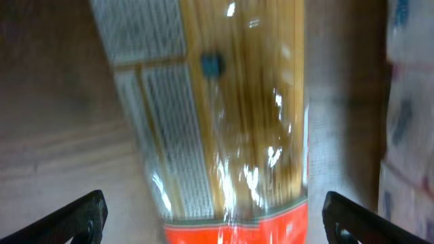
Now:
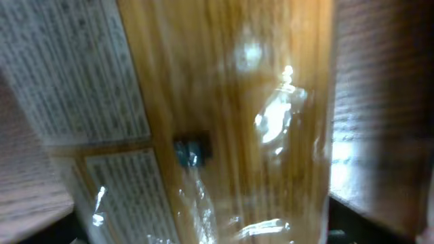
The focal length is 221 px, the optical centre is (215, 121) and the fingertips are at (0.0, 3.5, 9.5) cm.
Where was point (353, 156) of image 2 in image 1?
[329, 96]
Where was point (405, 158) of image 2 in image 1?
[370, 97]
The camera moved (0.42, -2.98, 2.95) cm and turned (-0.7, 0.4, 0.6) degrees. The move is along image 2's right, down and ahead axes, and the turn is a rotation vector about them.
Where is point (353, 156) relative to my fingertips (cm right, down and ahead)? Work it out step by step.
Match in image 1: (329, 96)
Lens distortion: small
With the camera's turn undone = (329, 96) rotated by (0.7, -0.4, -0.6) degrees = (327, 92)
Disparity in y = 92 - 156 = -64 px
Pixels from centre = 92 - 121 = -29 px
Depth = (focal length × move down - pixels from centre × move ahead) / disparity = (221 × (-2.98) - (-29) × 2.95) / (-64) = (-658.58 - (-85.55)) / (-64) = -573.03 / (-64) = 9.0 cm
Right of the camera = (x - centre x) × depth / focal length = (353 - 215) × 9.0 / 221 = 5.6 cm
Down from the camera = (y - centre y) × depth / focal length = (156 - 121) × 9.0 / 221 = 1.4 cm
Offset = (right, down, depth) - fingertips = (5.6, 1.4, 9.0) - (0.0, 3.5, 9.5) = (5.6, -2.1, -0.5) cm
If I closed now, would that point be between the fingertips? no
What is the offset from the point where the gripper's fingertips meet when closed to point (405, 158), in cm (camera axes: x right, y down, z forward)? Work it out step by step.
Match in image 1: (370, 97)
Lens distortion: small
With the camera's turn undone = (370, 97) rotated by (0.7, -0.4, -0.6) degrees = (368, 93)
Disparity in y = 93 - 158 = -65 px
Pixels from centre = 93 - 121 = -28 px
Depth = (focal length × move down - pixels from centre × move ahead) / disparity = (221 × (-2.98) - (-28) × 2.95) / (-65) = (-658.58 - (-82.6)) / (-65) = -575.98 / (-65) = 8.9 cm
Right of the camera ≈ 7.8 cm
Down from the camera ≈ 1.5 cm
Offset = (right, down, depth) - fingertips = (7.8, 1.5, 8.9) - (0.0, 3.5, 9.5) = (7.8, -2.0, -0.6) cm
If I closed now, would that point be between the fingertips? no
